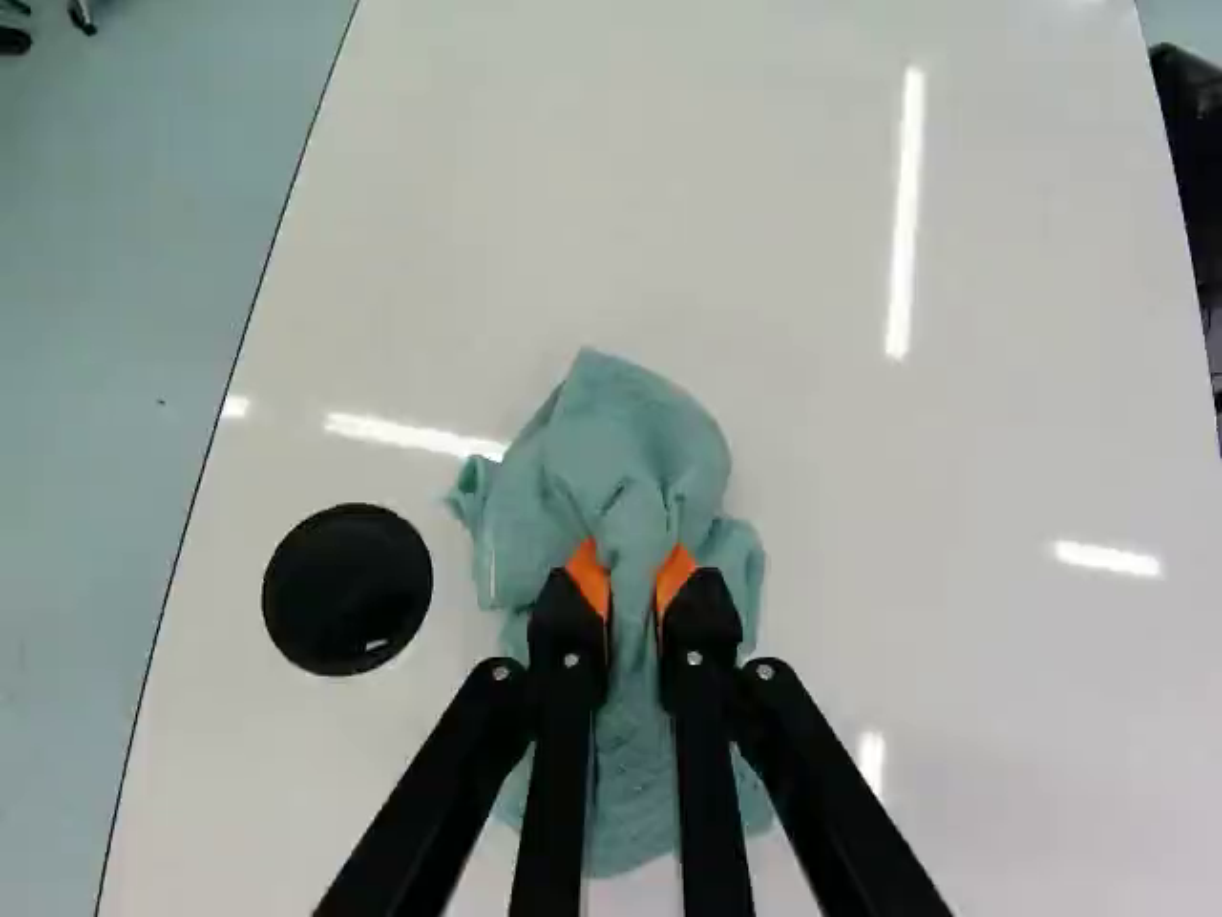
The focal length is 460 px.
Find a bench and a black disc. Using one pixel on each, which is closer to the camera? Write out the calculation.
Bench: at (764, 230), depth ≈ 28.8 cm
Black disc: at (348, 591), depth ≈ 24.4 cm
Compare the depths: 24.4 < 28.8
Closer: black disc
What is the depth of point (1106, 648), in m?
0.24
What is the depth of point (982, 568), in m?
0.25
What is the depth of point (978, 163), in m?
0.30
